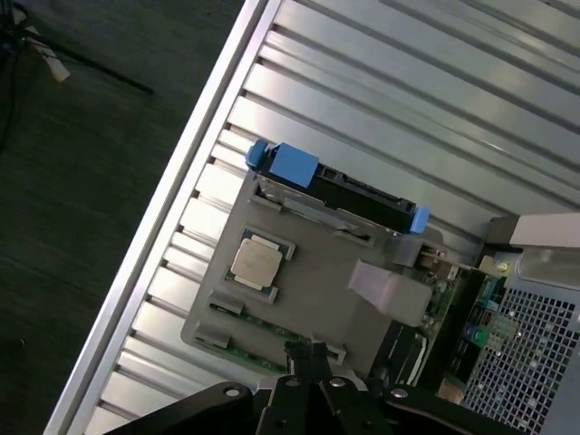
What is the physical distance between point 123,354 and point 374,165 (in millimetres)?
333

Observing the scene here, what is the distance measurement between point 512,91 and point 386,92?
0.140 meters

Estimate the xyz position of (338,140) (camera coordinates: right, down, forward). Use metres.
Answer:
(0.053, -0.087, 0.383)

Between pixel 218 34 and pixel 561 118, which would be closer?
pixel 561 118

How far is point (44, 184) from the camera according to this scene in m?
1.212

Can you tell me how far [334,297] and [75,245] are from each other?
3.719 ft

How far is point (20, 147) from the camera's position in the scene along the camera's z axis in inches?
48.06

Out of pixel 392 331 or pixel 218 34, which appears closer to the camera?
pixel 392 331

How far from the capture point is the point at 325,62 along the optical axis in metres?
0.386

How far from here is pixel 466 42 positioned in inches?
15.34

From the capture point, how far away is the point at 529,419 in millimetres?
247

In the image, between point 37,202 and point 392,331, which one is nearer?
point 392,331

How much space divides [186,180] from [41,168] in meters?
1.130

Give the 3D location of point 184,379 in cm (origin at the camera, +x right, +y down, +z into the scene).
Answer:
(-11.0, 16.5, 37.2)

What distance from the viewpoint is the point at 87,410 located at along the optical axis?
367 millimetres

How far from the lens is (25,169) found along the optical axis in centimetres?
121.6

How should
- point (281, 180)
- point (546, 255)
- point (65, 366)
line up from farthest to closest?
1. point (65, 366)
2. point (546, 255)
3. point (281, 180)

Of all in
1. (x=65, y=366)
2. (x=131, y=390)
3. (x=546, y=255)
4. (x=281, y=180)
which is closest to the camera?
(x=281, y=180)

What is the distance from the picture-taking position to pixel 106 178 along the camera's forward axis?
1.214 meters

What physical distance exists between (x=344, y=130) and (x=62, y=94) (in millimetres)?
1249

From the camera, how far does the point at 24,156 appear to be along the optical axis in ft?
3.999

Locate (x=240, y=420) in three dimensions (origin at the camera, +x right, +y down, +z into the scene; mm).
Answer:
(-13, 55, 98)
